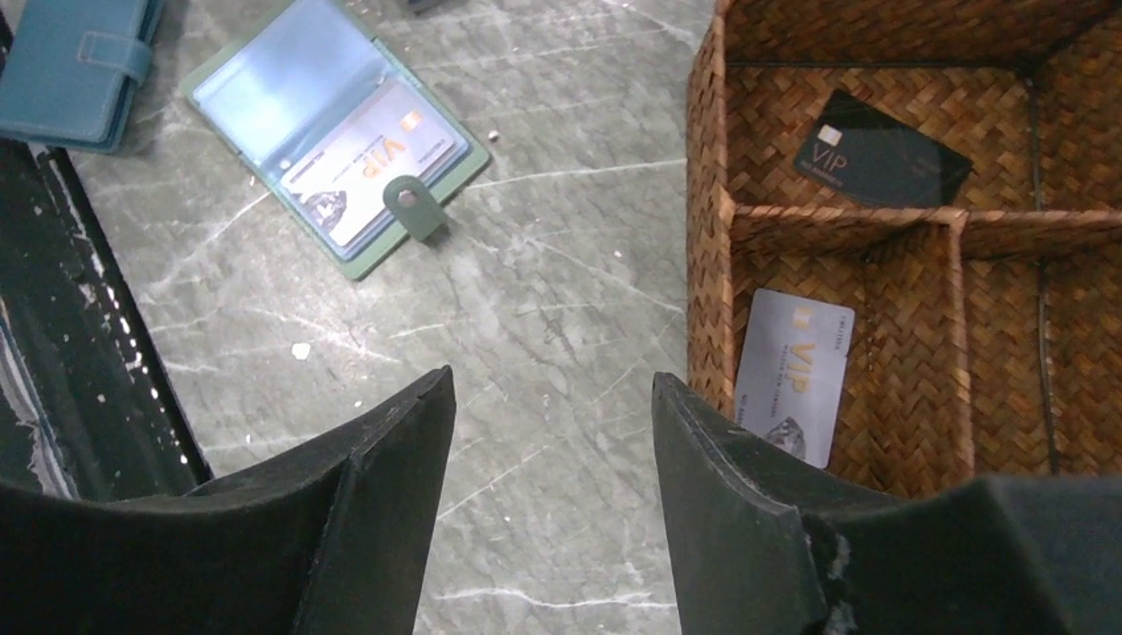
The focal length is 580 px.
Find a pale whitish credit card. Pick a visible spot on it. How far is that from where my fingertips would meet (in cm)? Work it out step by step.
Where the fingertips would meet: pixel (549, 387), depth ≈ 14.9 cm
Pale whitish credit card: pixel (390, 142), depth ≈ 31.7 cm
Forward = object depth - fingertip depth = 31.7 - 14.9 = 16.8 cm
Right of the fingertips ≈ -9.4 cm
Down from the fingertips ≈ -11.4 cm
Total distance = √(forward² + right² + down²) = √(16.8² + (-9.4)² + (-11.4)²) = 22.4 cm
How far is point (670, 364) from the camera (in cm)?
30.8
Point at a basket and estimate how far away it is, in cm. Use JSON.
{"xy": [979, 283], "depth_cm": 30.7}
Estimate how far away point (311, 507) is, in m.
0.070
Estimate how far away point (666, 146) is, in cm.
32.3
